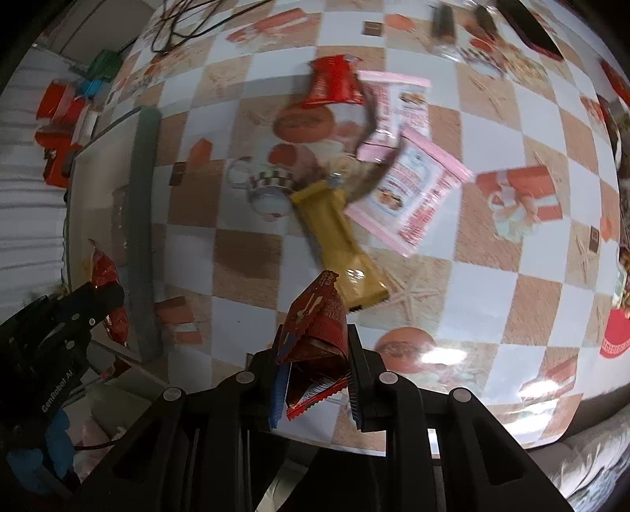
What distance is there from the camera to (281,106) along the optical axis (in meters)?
0.161

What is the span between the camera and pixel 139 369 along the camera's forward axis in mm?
235

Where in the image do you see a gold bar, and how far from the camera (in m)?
[335,240], 0.156 m

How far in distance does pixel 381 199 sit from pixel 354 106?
0.075 m

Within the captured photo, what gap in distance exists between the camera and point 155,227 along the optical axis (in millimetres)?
200

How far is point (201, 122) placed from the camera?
0.580ft

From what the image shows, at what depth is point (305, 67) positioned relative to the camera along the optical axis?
0.151 m

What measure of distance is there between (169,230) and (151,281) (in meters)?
0.058

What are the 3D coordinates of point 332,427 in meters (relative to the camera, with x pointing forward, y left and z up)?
(0.184, -0.013, -0.141)

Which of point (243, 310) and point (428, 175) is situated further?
point (243, 310)

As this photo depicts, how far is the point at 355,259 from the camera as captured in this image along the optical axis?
0.152 m

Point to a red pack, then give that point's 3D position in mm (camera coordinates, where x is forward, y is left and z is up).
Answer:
[335,82], at (135, -13, 133)

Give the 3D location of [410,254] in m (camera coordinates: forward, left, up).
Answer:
(0.156, -0.063, 0.010)

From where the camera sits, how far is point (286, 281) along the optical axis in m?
0.177

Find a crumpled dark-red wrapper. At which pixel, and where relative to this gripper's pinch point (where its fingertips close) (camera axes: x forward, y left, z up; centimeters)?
(319, 327), offset (-4.0, 0.0, 1.5)

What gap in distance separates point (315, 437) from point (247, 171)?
24.1 cm

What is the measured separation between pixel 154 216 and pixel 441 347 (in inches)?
11.02

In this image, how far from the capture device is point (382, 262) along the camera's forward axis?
0.160m

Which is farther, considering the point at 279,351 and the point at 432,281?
the point at 432,281

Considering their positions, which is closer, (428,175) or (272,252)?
(428,175)
